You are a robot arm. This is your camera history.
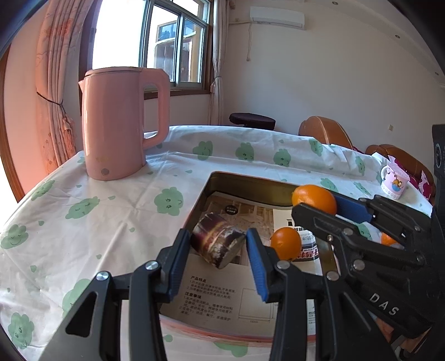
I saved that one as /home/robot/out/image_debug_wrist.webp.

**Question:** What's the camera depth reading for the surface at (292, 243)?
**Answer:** About 16.1 cm.

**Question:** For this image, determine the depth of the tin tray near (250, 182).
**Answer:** About 24.1 cm.

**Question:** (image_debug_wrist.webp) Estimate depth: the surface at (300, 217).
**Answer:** About 11.5 cm.

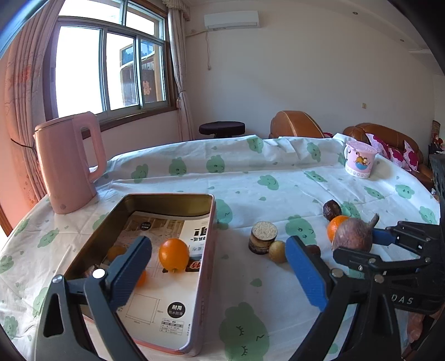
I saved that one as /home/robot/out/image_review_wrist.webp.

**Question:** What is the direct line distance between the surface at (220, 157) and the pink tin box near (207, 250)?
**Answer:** About 28.8 cm.

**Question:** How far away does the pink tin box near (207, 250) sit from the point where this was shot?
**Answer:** About 16.0 cm.

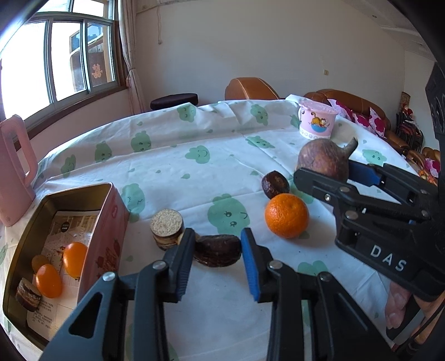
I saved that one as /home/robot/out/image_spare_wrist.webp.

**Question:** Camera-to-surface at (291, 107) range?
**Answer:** About 41.9 cm.

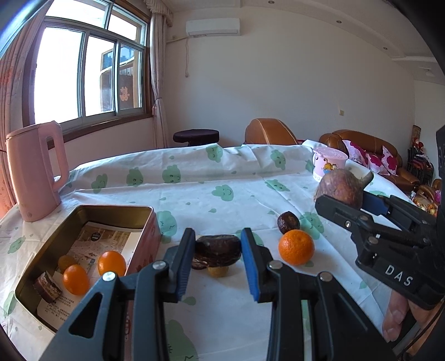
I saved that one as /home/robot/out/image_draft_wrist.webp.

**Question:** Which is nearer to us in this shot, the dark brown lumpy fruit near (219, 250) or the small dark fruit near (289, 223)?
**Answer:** The dark brown lumpy fruit.

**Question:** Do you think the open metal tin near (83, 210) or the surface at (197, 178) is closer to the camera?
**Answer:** The open metal tin near (83, 210).

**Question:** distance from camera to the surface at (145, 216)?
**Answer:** About 22.8 cm.

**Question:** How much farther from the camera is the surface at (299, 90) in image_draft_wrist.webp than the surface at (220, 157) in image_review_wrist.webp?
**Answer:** 159.5 cm.

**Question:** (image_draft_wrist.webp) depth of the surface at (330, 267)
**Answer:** About 17.1 cm.

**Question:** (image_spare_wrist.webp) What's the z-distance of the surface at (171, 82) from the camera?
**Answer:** About 199.1 cm.

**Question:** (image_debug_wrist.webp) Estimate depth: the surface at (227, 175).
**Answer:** About 24.2 cm.

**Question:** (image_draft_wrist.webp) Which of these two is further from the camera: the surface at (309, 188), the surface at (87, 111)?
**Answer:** The surface at (87, 111).

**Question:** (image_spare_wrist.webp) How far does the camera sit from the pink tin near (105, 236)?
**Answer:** About 13.0 cm.

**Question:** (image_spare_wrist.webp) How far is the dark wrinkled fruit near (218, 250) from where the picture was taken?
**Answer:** About 11.3 cm.

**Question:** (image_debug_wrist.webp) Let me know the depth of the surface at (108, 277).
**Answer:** About 6.3 cm.

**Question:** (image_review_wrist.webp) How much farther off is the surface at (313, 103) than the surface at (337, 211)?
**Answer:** About 175.7 cm.

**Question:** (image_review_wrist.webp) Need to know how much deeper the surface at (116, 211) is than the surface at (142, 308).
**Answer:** About 8.9 cm.

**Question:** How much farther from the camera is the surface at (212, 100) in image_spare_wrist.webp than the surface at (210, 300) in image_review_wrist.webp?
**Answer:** 208.0 cm.

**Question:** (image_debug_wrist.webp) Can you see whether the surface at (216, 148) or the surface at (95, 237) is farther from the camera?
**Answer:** The surface at (216, 148).

